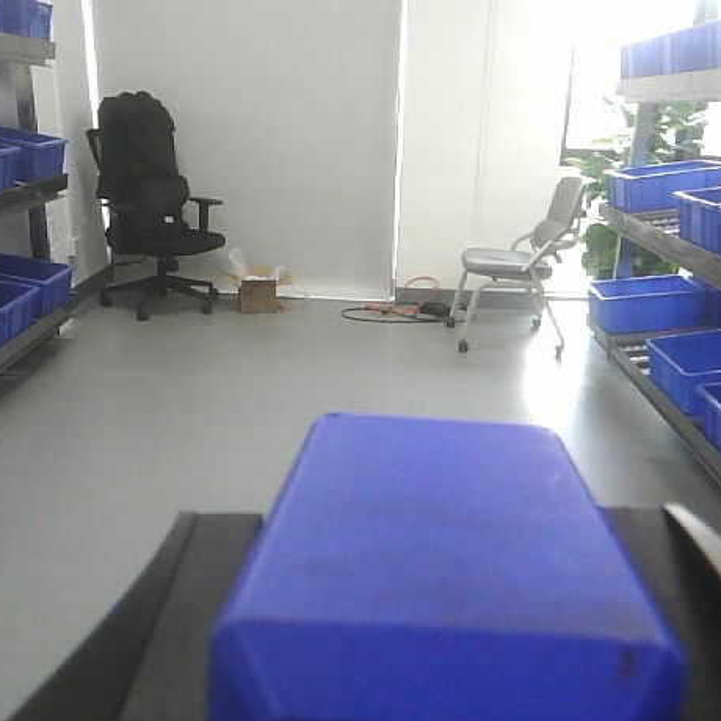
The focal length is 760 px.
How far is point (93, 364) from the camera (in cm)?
328.5
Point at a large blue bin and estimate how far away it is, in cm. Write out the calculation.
Location: (438, 596)
Edges: (235, 583), (640, 583)
Size in pixels = 640 - 235 = 405 px
True size ~ 3.8 cm
Depth = focal length * true size / size in pixels = 760 * 3.8 / 405 = 7.1 cm
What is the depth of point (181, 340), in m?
3.638
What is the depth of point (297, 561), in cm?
7.5
